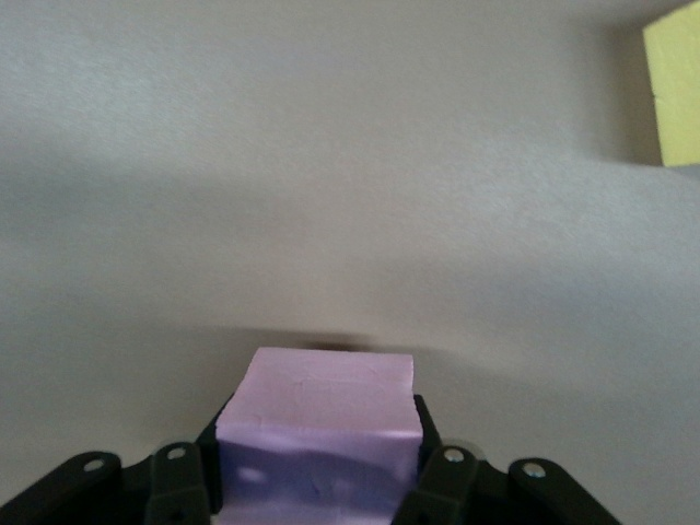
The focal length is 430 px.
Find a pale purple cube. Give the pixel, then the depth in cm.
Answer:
(319, 438), 12.1 cm

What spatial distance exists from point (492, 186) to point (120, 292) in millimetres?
181

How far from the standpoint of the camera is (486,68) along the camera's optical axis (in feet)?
0.61

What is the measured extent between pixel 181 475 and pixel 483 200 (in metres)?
0.16

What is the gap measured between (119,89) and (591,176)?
216 millimetres

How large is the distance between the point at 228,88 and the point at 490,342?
17.0 centimetres

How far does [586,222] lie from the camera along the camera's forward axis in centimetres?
20.0

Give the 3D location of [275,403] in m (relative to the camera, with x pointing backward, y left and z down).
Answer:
(-0.132, 0.024, 0.042)

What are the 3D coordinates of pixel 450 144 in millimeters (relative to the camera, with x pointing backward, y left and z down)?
(-192, -44, -56)

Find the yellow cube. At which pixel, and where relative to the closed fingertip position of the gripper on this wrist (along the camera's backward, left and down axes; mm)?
[672, 93], offset (-15, -147, -137)

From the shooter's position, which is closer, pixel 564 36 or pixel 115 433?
pixel 564 36

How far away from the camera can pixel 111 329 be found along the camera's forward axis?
0.661 feet

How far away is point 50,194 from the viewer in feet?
0.62

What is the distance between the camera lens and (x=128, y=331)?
0.662 feet

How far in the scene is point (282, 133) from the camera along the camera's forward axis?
18.9 cm

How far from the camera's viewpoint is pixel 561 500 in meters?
0.10

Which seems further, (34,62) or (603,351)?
(603,351)

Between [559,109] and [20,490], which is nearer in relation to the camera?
[559,109]

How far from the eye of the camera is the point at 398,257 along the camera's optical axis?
200 mm
